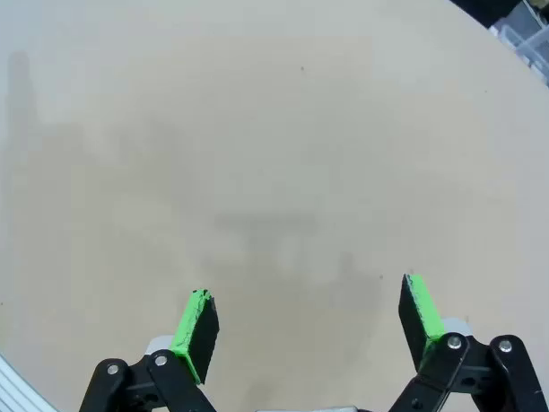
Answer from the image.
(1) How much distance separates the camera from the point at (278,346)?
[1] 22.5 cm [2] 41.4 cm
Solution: 1
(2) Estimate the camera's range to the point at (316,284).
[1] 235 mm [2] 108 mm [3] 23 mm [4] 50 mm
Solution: 1
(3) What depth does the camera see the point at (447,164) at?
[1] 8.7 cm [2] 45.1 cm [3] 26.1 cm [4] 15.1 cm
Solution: 3
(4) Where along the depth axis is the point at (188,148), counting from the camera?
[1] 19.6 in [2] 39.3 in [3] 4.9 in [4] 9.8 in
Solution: 4
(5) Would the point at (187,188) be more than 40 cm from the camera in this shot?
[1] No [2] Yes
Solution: 1
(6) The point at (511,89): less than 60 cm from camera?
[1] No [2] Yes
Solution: 2
